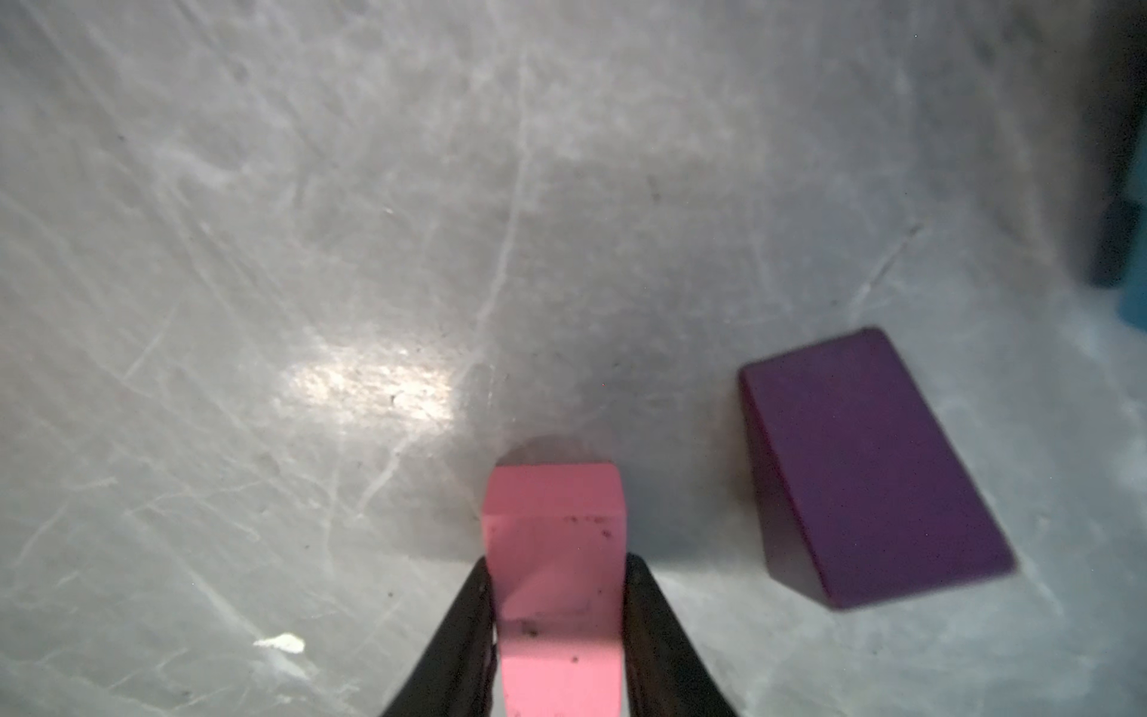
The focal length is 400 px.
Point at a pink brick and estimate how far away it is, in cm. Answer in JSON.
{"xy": [551, 509], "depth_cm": 8.0}
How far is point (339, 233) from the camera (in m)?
0.075
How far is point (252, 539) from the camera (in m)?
0.099
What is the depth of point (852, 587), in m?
0.065
